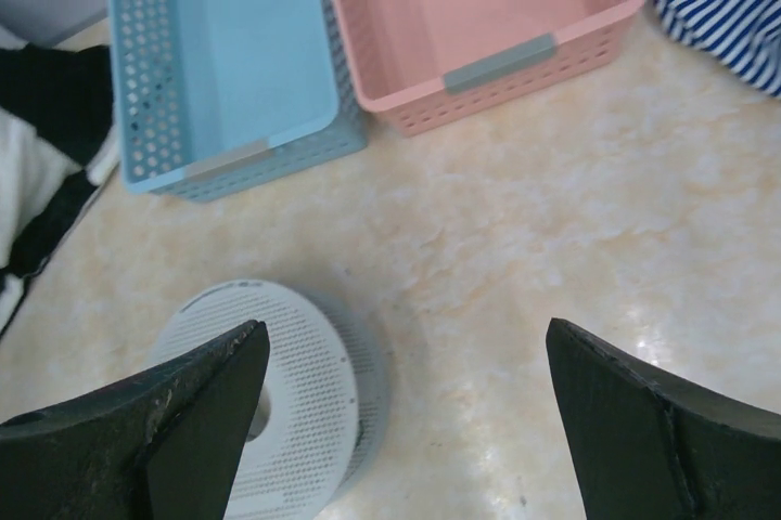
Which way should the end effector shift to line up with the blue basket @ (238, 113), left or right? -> left
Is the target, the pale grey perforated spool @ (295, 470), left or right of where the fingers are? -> left
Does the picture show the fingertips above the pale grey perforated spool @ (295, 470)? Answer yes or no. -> yes
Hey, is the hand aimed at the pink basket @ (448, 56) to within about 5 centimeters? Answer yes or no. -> no
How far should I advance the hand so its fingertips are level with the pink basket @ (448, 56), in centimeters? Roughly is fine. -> 34 centimeters
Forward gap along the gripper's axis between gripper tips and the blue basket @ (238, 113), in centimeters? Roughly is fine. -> 35 centimeters
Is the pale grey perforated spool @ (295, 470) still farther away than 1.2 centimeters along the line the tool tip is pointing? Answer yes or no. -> yes
